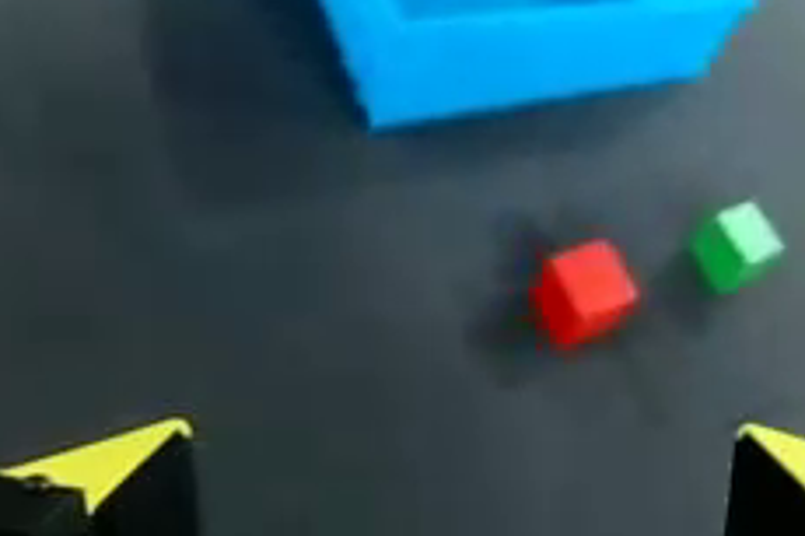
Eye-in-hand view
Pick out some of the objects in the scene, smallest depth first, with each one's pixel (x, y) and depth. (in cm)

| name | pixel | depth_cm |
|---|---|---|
| red cube | [582, 292] | 29.8 |
| green cube | [733, 246] | 33.9 |

